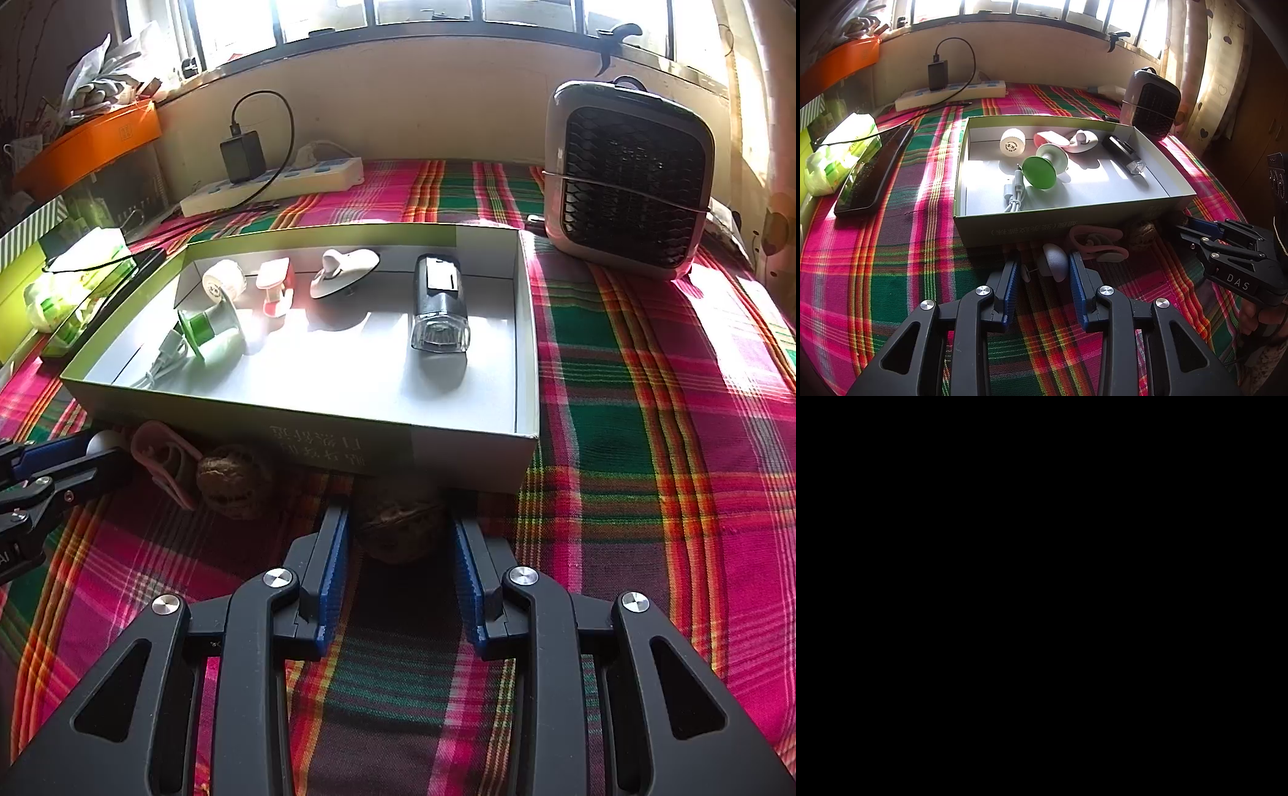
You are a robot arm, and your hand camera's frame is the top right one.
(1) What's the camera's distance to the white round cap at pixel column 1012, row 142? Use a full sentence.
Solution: The distance from the camera to the white round cap at pixel column 1012, row 142 is 18.6 cm.
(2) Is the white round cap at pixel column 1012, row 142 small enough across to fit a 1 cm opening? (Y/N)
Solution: N
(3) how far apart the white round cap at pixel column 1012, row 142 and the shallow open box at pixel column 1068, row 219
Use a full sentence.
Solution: As the crow flies, the white round cap at pixel column 1012, row 142 to the shallow open box at pixel column 1068, row 219 is 10.8 cm.
